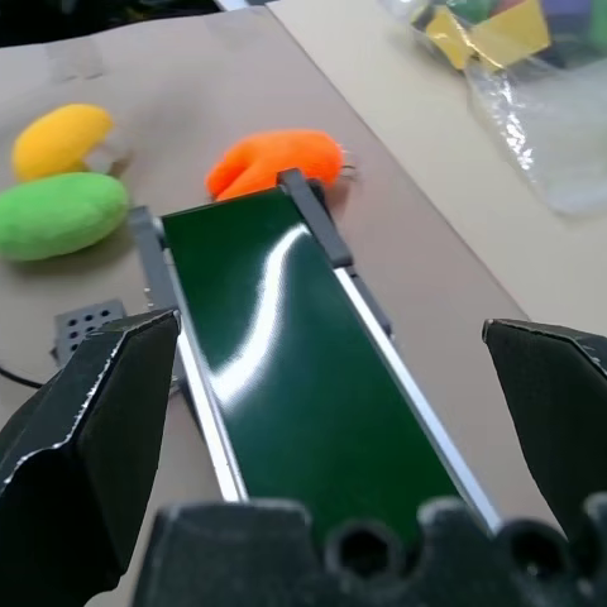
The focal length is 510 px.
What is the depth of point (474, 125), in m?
0.476
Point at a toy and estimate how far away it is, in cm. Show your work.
Position in the image: (63, 141)
Edge pixels: (15, 146), (114, 135)
Size in the image = √((114 − 15)² + (146 − 135)²) = 100 px
Actual size ≈ 7.9 cm
Distance = focal length × actual size ÷ size in the image = 510 × 7.9 ÷ 100 = 40.3 cm
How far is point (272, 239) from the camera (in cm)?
29.1
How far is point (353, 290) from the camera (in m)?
0.266
